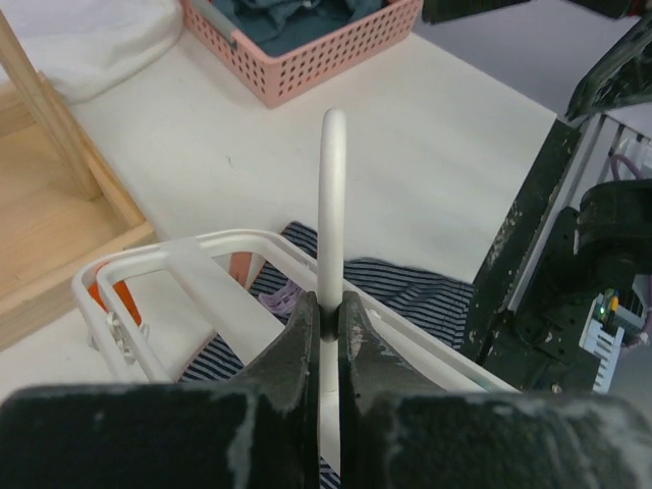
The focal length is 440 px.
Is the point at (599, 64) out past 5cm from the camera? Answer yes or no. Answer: Yes
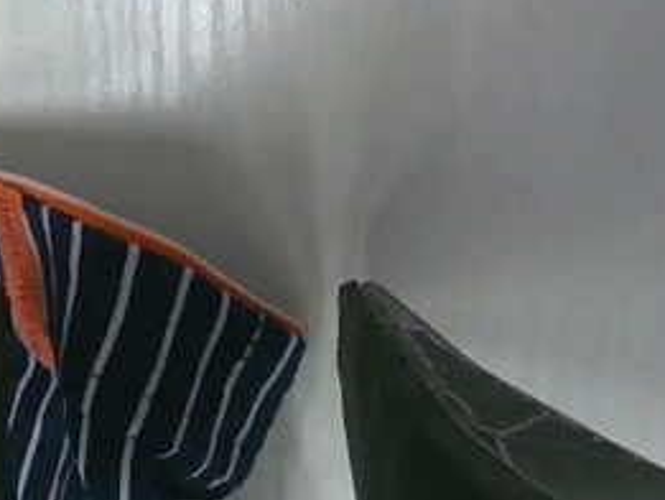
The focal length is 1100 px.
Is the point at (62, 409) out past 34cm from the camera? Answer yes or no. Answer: No
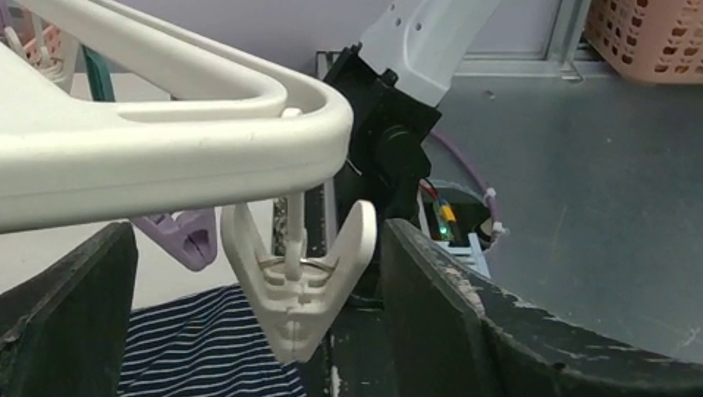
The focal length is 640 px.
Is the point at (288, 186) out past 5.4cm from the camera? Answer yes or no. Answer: Yes
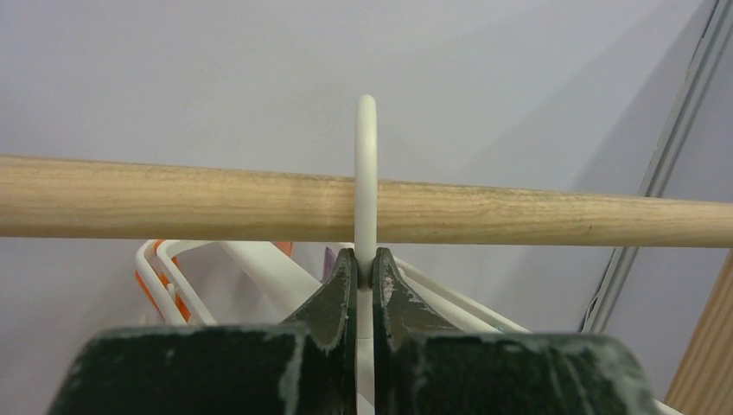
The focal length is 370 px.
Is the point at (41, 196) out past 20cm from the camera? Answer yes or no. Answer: No
